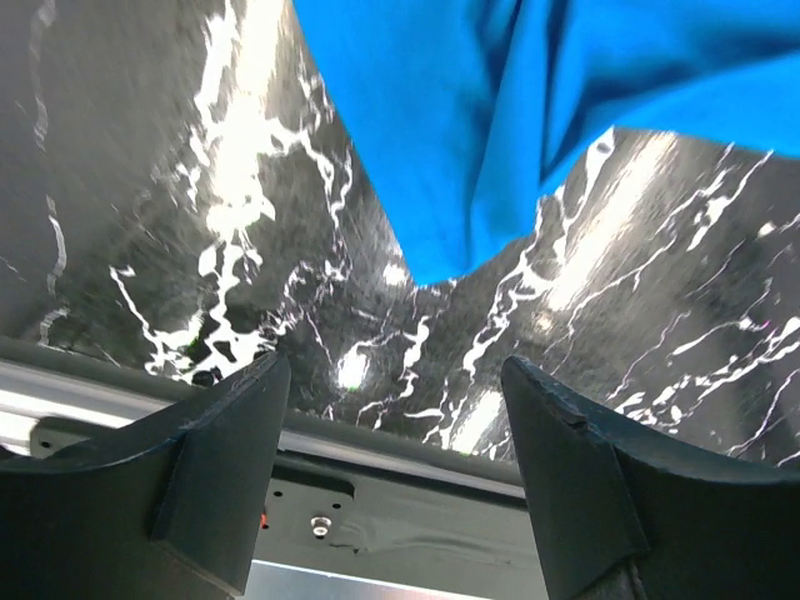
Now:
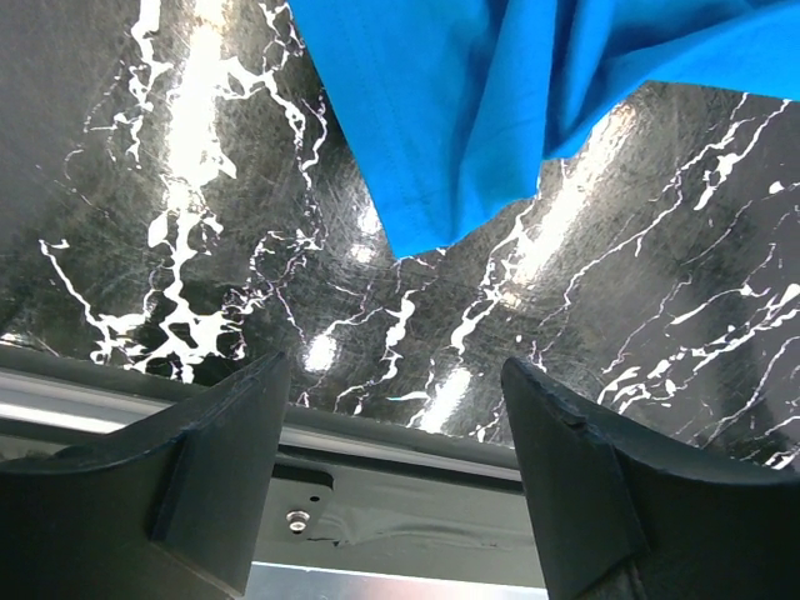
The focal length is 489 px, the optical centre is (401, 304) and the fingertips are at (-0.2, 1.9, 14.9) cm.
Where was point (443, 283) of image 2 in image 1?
[455, 310]
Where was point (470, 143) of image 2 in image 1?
[478, 186]
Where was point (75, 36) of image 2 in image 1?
[151, 106]
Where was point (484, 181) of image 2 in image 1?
[491, 219]
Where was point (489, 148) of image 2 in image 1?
[493, 189]
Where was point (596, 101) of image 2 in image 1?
[572, 144]
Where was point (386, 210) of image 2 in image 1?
[408, 243]
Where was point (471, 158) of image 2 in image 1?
[480, 199]
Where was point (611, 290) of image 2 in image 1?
[613, 320]
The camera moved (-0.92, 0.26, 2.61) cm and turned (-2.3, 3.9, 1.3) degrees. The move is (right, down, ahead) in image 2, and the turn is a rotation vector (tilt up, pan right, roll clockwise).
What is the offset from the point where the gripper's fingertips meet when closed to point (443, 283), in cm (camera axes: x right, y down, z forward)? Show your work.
Match in image 1: (455, 310)
Lens distortion: small
With the camera's turn undone = (455, 310) rotated by (2.3, -3.9, -1.3) degrees = (421, 290)
Disparity in x = 421 - 443 = -22 px
Pixels from centre = 421 - 401 = 20 px
Depth = (focal length * move right - pixels from centre * move ahead) / disparity = (489 * (-0.92) - 20 * 2.61) / (-22) = (-449.88 - 52.2) / (-22) = -502.08 / (-22) = 22.8 cm
Right of the camera = (x - centre x) * depth / focal length = (443 - 401) * 22.8 / 489 = 2.0 cm
Down from the camera = (y - centre y) * depth / focal length = (283 - 304) * 22.8 / 489 = -1.0 cm
From the fingertips = (right, down, depth) - fingertips = (2.0, -1.0, 22.8) - (-0.2, 1.9, 14.9) = (2.2, -2.9, 7.9) cm
Is that point where the fingertips would close? no
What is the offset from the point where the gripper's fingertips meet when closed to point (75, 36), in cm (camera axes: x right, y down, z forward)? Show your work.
Match in image 1: (151, 106)
Lens distortion: small
With the camera's turn undone = (151, 106) rotated by (2.3, -3.9, -1.3) degrees = (98, 81)
Disparity in y = 81 - 36 = 45 px
Pixels from centre = 81 - 304 = -223 px
Depth = (focal length * move down - pixels from centre * move ahead) / disparity = (489 * 0.26 - (-223) * 2.61) / 45 = (127.14 - (-582.03)) / 45 = 709.17 / 45 = 15.8 cm
Right of the camera: about -10.7 cm
Down from the camera: about -8.8 cm
From the fingertips = (right, down, depth) - fingertips = (-10.7, -8.8, 15.8) - (-0.2, 1.9, 14.9) = (-10.5, -10.7, 0.9) cm
Is that point where the fingertips would close? no
